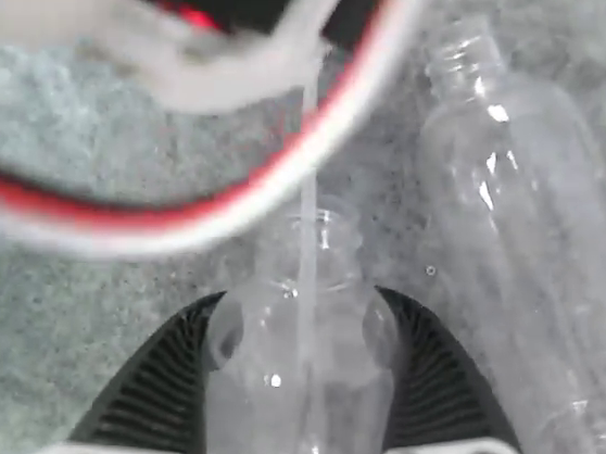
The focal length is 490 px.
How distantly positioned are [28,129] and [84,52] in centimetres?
2.7

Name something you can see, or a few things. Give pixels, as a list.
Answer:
- thin tube [308, 191]
- clear bottle [298, 383]

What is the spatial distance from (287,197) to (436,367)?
0.063 metres

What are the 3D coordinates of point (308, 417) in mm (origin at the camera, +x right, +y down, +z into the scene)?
(1, 45, 116)

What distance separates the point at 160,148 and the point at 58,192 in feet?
0.106

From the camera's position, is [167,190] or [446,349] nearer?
[446,349]

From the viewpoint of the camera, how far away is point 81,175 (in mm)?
145

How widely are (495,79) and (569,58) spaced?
0.022 m

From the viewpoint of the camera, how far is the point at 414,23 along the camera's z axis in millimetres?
140

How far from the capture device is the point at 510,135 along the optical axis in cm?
13.8

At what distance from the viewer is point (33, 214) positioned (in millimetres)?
147

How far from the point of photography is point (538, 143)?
0.137 m

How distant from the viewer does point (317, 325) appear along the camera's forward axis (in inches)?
4.73

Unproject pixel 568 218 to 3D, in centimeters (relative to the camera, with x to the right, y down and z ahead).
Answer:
(7.8, -0.2, 14.0)

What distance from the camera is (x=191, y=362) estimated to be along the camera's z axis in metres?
0.105

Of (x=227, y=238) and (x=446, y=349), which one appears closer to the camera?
(x=446, y=349)

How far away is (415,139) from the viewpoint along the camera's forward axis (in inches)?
5.57
